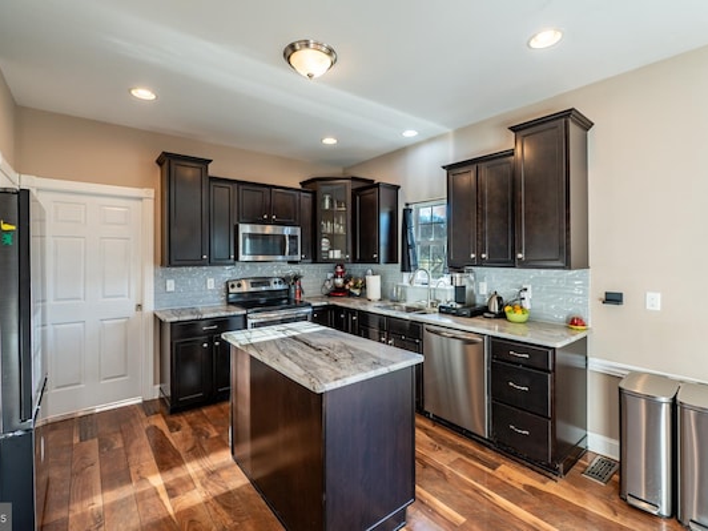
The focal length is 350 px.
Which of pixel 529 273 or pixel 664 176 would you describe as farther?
pixel 529 273

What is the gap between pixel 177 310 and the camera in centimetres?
372

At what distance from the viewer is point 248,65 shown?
2.48m

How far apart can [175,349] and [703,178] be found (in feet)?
14.2

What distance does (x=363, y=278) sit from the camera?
5.00 m

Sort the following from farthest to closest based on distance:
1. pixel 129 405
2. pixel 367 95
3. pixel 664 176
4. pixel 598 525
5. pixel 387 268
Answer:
1. pixel 387 268
2. pixel 129 405
3. pixel 367 95
4. pixel 664 176
5. pixel 598 525

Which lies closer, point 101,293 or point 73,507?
point 73,507

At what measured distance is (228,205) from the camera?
3952 mm

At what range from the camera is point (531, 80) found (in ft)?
8.89

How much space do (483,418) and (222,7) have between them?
329 centimetres

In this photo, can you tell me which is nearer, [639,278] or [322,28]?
[322,28]

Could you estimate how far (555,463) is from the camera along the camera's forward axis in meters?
2.44

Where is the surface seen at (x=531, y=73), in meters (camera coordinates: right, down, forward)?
(1.32, -1.42, 2.61)

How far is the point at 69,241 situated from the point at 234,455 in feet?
8.33

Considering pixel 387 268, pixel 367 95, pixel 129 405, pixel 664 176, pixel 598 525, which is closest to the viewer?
pixel 598 525

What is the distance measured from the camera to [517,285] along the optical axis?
325 centimetres

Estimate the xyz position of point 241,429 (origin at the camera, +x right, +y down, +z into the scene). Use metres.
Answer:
(-0.79, 1.15, 2.47)

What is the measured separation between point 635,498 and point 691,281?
4.65 feet

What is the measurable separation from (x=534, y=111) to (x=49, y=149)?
14.4 ft

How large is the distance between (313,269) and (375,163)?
5.59 ft

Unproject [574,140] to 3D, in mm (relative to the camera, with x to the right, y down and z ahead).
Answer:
(1640, -933, 2631)

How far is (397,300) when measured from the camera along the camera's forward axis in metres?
4.43

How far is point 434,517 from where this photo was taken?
2073mm
